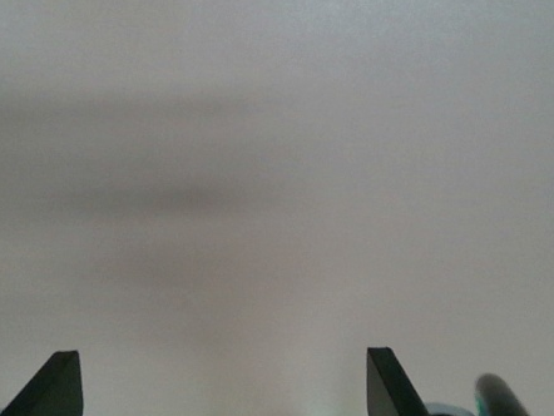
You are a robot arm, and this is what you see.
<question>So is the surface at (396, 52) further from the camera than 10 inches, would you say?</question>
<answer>Yes.</answer>
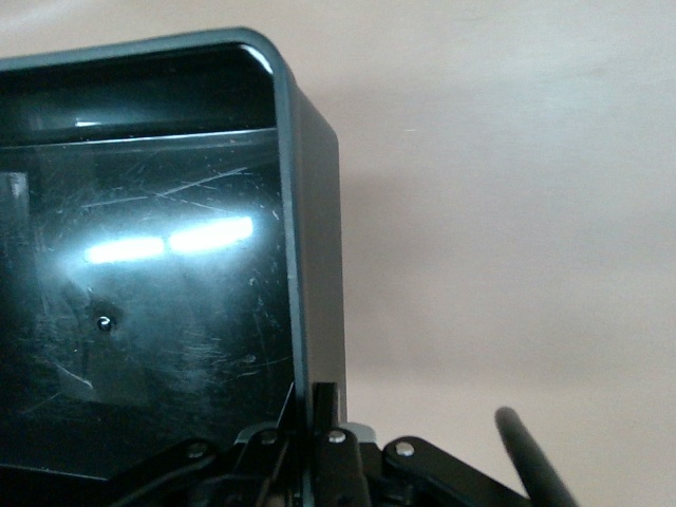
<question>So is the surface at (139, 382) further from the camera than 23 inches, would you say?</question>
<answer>No.</answer>
